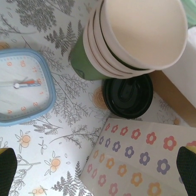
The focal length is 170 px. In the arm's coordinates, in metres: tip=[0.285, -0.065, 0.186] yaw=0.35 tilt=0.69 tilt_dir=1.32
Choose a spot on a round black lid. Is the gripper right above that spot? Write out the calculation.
Round black lid: at (127, 95)
Going straight down, the gripper lands at: (47, 128)
Gap right in the image ≈ 0.135 m
Gap up in the image ≈ 0.051 m
Image right, in the arm's axes = (cos(yaw), sin(yaw)) = (cos(0.35), sin(0.35)) = (0.939, 0.343)
Image up, in the arm's axes = (-sin(yaw), cos(yaw)) = (-0.343, 0.939)
Move = gap right × image right + gap up × image up = 0.135 × (0.939, 0.343) + 0.051 × (-0.343, 0.939) = (0.109, 0.094) m
Target = tip + move = (0.285, -0.065) + (0.109, 0.094) = (0.394, 0.029) m
Length of the move = √(0.109² + 0.094²) = 0.144 m
Lined up (within 0.02 m)? 0.144 ≥ 0.02, so no
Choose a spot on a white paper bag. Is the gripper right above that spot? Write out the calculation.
White paper bag: at (155, 153)
Going straight down, the gripper lands at: (47, 128)
Gap right in the image ≈ 0.088 m
Gap up in the image ≈ -0.021 m
Image right, in the arm's axes = (cos(yaw), sin(yaw)) = (cos(0.35), sin(0.35)) = (0.939, 0.343)
Image up, in the arm's axes = (-sin(yaw), cos(yaw)) = (-0.343, 0.939)
Move = gap right × image right + gap up × image up = 0.088 × (0.939, 0.343) + (-0.021) × (-0.343, 0.939) = (0.090, 0.010) m
Target = tip + move = (0.285, -0.065) + (0.090, 0.010) = (0.375, -0.055) m
Length of the move = √(0.090² + 0.010²) = 0.091 m
Lined up (within 0.02 m)? 0.091 ≥ 0.02, so no
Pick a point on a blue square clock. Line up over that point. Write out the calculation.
Blue square clock: at (13, 87)
Going straight down, the gripper lands at: (47, 128)
Gap right in the image ≈ -0.048 m
Gap up in the image ≈ 0.057 m
Image right, in the arm's axes = (cos(yaw), sin(yaw)) = (cos(0.35), sin(0.35)) = (0.939, 0.343)
Image up, in the arm's axes = (-sin(yaw), cos(yaw)) = (-0.343, 0.939)
Move = gap right × image right + gap up × image up = -0.048 × (0.939, 0.343) + 0.057 × (-0.343, 0.939) = (-0.065, 0.037) m
Target = tip + move = (0.285, -0.065) + (-0.065, 0.037) = (0.220, -0.028) m
Length of the move = √((-0.065)² + 0.037²) = 0.075 m
Lined up before the move (within 0.02 m)? 0.075 ≥ 0.02, so no
